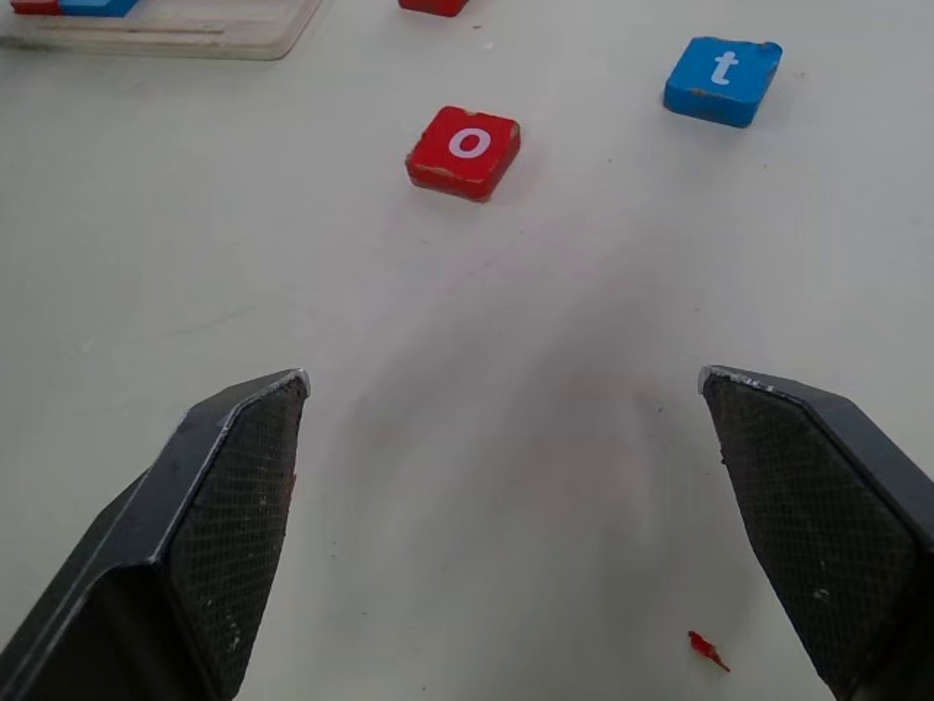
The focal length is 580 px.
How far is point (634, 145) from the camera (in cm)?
18.5
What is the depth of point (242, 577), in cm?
7.1
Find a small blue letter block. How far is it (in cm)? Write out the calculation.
Location: (718, 83)
Opposite edges: (675, 67), (767, 87)
Size in the image = sqrt((767 - 675)**2 + (87 - 67)**2) = 94 px
True size ~ 2.9 cm
Distance from the camera = focal length * true size / size in the image = 580 * 2.9 / 94 = 17.9 cm
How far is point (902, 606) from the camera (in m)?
0.059
